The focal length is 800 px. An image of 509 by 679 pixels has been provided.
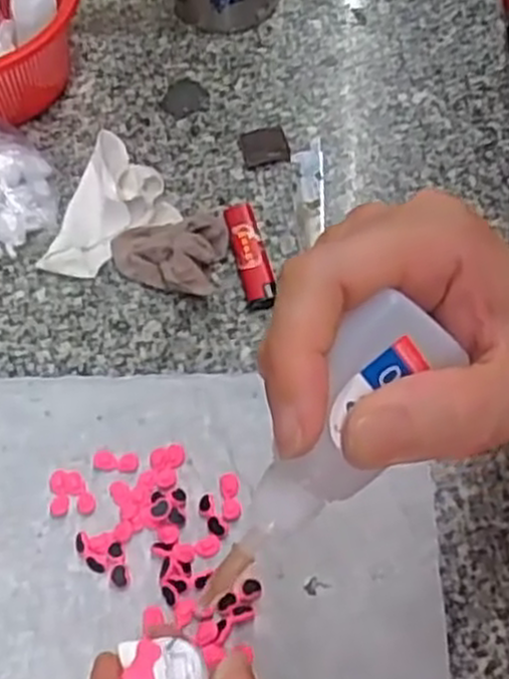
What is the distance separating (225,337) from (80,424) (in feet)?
0.32

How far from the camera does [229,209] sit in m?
0.51

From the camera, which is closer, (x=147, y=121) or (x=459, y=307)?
(x=459, y=307)

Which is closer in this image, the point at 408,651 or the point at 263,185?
the point at 408,651

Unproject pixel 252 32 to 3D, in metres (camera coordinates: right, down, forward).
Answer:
(-0.002, -0.234, 0.606)

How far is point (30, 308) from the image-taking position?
489mm

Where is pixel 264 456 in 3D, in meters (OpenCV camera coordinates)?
(0.005, 0.063, 0.429)

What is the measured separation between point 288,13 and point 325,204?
0.627 ft

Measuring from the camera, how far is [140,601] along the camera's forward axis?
39.3cm

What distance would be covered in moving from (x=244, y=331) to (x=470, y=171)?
0.19 meters

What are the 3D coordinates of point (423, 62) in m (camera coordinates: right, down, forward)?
(0.122, -0.201, 0.579)

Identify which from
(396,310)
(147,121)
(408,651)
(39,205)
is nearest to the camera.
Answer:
(396,310)

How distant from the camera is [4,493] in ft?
1.40

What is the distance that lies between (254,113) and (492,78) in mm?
171

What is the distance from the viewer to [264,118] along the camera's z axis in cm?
55.8

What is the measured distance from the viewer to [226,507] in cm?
41.6

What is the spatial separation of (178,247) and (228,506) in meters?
0.16

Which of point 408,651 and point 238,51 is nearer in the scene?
point 408,651

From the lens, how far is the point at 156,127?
56.3 centimetres

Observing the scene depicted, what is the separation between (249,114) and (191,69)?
69 millimetres

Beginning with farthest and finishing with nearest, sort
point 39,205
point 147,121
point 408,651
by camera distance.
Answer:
point 147,121 > point 39,205 > point 408,651

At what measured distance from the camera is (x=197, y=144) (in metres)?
0.55

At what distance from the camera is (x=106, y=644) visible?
38.8 centimetres
